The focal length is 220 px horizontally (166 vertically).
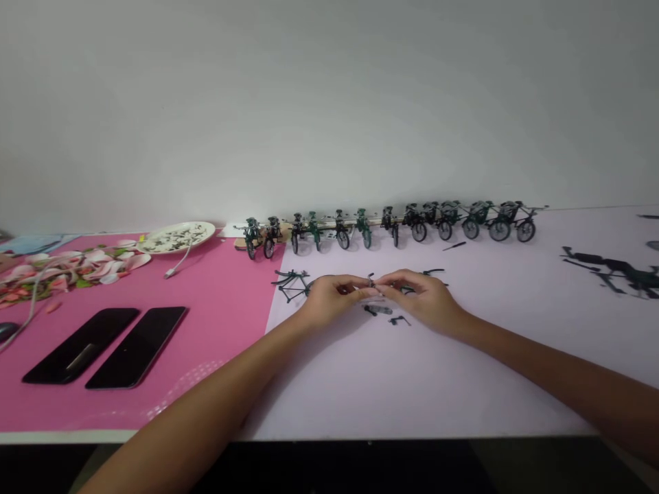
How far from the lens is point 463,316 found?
12.24 inches

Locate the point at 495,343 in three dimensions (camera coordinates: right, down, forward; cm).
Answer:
(22.5, 17.6, 29.8)

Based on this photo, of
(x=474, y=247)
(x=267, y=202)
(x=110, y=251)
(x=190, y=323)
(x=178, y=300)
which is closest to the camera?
(x=190, y=323)

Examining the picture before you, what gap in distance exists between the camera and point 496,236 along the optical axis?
1.858 ft

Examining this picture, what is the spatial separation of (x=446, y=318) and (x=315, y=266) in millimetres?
291

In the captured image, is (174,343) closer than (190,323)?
Yes

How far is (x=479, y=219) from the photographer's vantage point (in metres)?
0.618

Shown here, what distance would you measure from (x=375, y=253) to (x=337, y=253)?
93 mm

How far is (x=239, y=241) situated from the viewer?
641mm

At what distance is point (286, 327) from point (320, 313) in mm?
52

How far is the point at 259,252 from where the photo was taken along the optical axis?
576 millimetres

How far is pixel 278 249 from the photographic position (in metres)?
0.580

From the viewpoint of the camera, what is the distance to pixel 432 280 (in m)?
0.323

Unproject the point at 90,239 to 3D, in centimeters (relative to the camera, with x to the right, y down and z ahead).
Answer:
(-83.0, -3.3, 72.6)

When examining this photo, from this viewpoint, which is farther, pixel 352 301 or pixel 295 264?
pixel 295 264

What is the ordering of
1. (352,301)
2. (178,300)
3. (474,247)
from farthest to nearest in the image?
(474,247) → (178,300) → (352,301)

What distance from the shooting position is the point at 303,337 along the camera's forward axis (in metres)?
0.290

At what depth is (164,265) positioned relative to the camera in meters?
0.558

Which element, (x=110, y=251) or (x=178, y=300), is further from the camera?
(x=110, y=251)

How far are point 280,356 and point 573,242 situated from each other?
753 mm

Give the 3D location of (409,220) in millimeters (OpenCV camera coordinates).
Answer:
(230, -101, 628)

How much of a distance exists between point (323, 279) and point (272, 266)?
226 millimetres

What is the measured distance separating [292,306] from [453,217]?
0.534m
